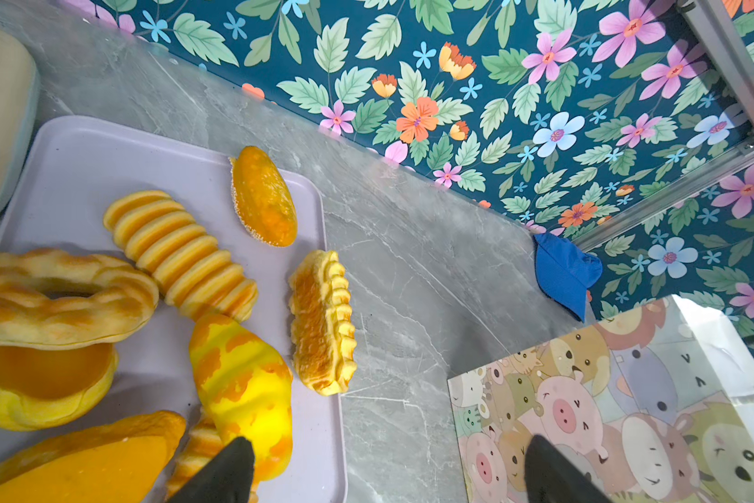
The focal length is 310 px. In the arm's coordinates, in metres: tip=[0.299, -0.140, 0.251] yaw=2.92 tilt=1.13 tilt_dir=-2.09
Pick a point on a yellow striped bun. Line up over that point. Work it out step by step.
Yellow striped bun: at (241, 381)
Going straight down, the gripper lands at: (243, 484)
Offset right in the picture ~ -0.030 m
Offset up in the picture ~ 0.056 m
Picture right, in the arm's axes = (cos(yaw), sin(yaw)) = (cos(2.92), sin(2.92)) = (-0.976, 0.220)
Picture up, in the arm's axes = (-sin(yaw), cos(yaw)) = (-0.220, -0.976)
Move = offset right * picture right + offset up * picture up = -0.030 * (-0.976, 0.220) + 0.056 * (-0.220, -0.976) = (0.017, -0.061) m
Target = tip + move = (0.299, -0.140) + (0.017, -0.061) = (0.316, -0.201) m
Length of the move = sqrt(0.017**2 + (-0.061)**2) = 0.063 m
Lined up to begin with (within 0.02 m)? 0.063 >= 0.02, so no
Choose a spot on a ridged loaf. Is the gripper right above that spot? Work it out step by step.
Ridged loaf: at (183, 253)
Going straight down, the gripper lands at: (243, 484)
Offset right in the picture ~ -0.097 m
Offset up in the picture ~ 0.161 m
Picture right, in the arm's axes = (cos(yaw), sin(yaw)) = (cos(2.92), sin(2.92)) = (-0.976, 0.220)
Picture up, in the arm's axes = (-sin(yaw), cos(yaw)) = (-0.220, -0.976)
Move = offset right * picture right + offset up * picture up = -0.097 * (-0.976, 0.220) + 0.161 * (-0.220, -0.976) = (0.059, -0.178) m
Target = tip + move = (0.299, -0.140) + (0.059, -0.178) = (0.358, -0.318) m
Length of the move = sqrt(0.059**2 + (-0.178)**2) = 0.188 m
Lined up (within 0.02 m)? 0.188 >= 0.02, so no
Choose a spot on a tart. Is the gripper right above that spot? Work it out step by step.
Tart: at (41, 386)
Going straight down, the gripper lands at: (243, 484)
Offset right in the picture ~ -0.134 m
Offset up in the picture ~ 0.044 m
Picture right, in the arm's axes = (cos(yaw), sin(yaw)) = (cos(2.92), sin(2.92)) = (-0.976, 0.220)
Picture up, in the arm's axes = (-sin(yaw), cos(yaw)) = (-0.220, -0.976)
Move = offset right * picture right + offset up * picture up = -0.134 * (-0.976, 0.220) + 0.044 * (-0.220, -0.976) = (0.121, -0.072) m
Target = tip + move = (0.299, -0.140) + (0.121, -0.072) = (0.420, -0.212) m
Length of the move = sqrt(0.121**2 + (-0.072)**2) = 0.141 m
Lined up (within 0.02 m)? 0.141 >= 0.02, so no
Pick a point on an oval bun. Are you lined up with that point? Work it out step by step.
Oval bun: at (264, 198)
Going straight down, the gripper lands at: (243, 484)
Offset right in the picture ~ -0.047 m (measured parallel to the ground, though from here the point appears right of the landing spot)
Offset up in the picture ~ 0.237 m
Picture right, in the arm's axes = (cos(yaw), sin(yaw)) = (cos(2.92), sin(2.92)) = (-0.976, 0.220)
Picture up, in the arm's axes = (-sin(yaw), cos(yaw)) = (-0.220, -0.976)
Move = offset right * picture right + offset up * picture up = -0.047 * (-0.976, 0.220) + 0.237 * (-0.220, -0.976) = (-0.006, -0.242) m
Target = tip + move = (0.299, -0.140) + (-0.006, -0.242) = (0.293, -0.382) m
Length of the move = sqrt((-0.006)**2 + (-0.242)**2) = 0.242 m
Lined up (within 0.02 m)? 0.242 >= 0.02, so no
